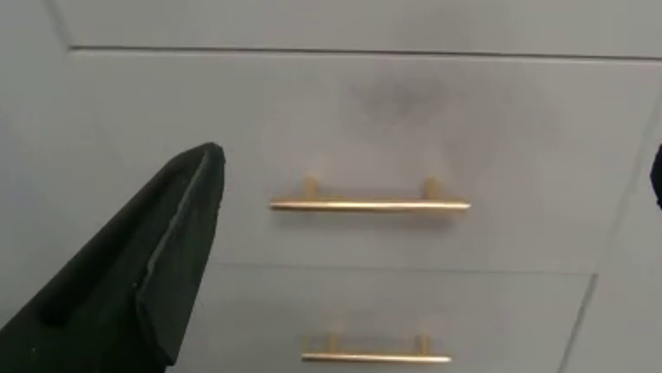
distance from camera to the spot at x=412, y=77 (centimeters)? 38.6
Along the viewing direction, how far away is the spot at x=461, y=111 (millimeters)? 401
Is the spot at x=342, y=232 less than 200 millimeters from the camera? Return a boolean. false
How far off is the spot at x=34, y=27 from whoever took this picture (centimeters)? 39.2
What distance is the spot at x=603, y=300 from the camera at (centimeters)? 54.8
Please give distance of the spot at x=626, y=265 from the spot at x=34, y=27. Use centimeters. 51.3
